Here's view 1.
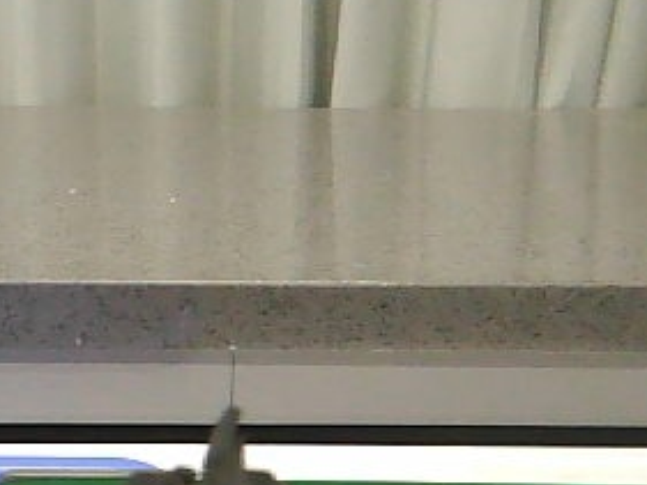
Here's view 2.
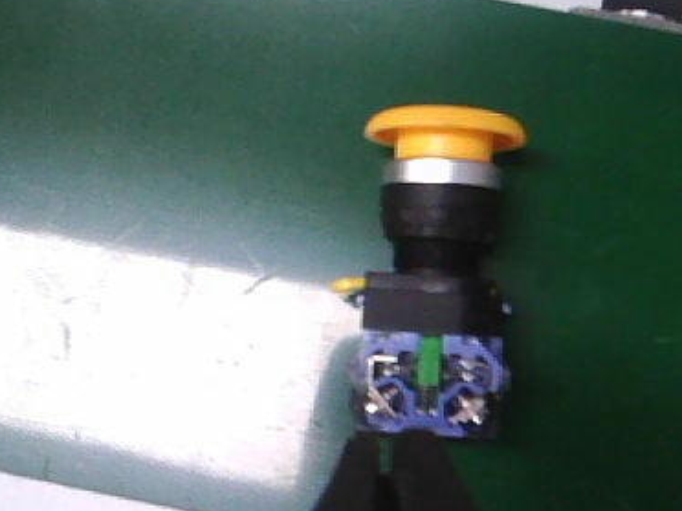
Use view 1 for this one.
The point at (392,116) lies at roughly 45 inches from the camera.
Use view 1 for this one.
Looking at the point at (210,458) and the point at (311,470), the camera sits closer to the point at (210,458).
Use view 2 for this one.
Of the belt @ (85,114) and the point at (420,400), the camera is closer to the point at (420,400).
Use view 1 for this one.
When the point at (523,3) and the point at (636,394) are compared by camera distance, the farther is the point at (523,3).
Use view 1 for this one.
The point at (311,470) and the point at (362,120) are 22 inches apart.
